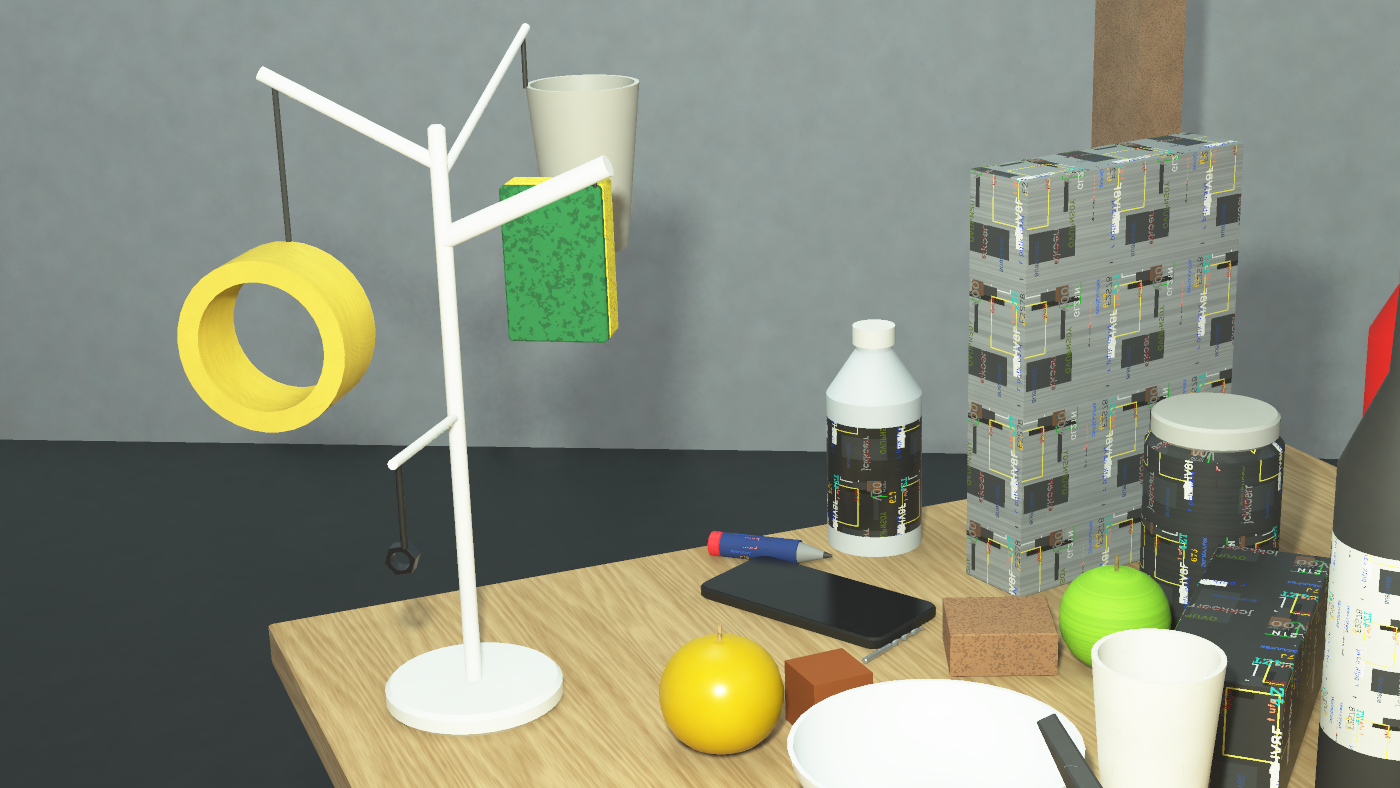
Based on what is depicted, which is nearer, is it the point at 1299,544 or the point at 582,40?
the point at 1299,544

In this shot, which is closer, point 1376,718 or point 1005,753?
point 1376,718

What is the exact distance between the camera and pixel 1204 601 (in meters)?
1.15

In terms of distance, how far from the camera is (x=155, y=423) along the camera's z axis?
420.9cm

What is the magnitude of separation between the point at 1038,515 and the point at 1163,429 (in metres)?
0.12

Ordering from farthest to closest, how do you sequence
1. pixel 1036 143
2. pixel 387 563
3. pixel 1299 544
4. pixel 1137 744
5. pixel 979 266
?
pixel 1036 143 → pixel 1299 544 → pixel 979 266 → pixel 387 563 → pixel 1137 744

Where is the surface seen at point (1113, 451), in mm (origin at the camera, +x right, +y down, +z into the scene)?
(280, 39, 1370)

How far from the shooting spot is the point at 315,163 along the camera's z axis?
399.3 centimetres

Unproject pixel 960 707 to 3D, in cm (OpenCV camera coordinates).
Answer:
(14.7, 17.7, 113.8)

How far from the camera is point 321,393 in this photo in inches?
44.84

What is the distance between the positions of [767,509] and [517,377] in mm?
647

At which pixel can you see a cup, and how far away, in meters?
(588, 132), 1.281 meters

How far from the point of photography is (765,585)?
4.488 ft

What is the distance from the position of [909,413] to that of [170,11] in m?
2.89

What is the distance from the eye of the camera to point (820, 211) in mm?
3892

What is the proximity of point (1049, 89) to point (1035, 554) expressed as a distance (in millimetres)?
2544

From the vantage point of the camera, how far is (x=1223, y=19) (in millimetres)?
3689

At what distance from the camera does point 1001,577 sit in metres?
1.37
